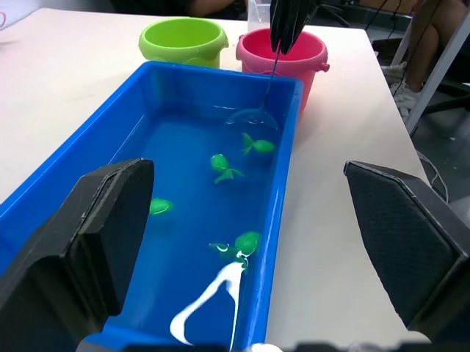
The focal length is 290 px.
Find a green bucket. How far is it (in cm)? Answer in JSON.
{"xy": [182, 41], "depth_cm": 41.2}
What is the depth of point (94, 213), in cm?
6.1
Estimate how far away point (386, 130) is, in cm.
37.7
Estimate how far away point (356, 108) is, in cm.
40.9
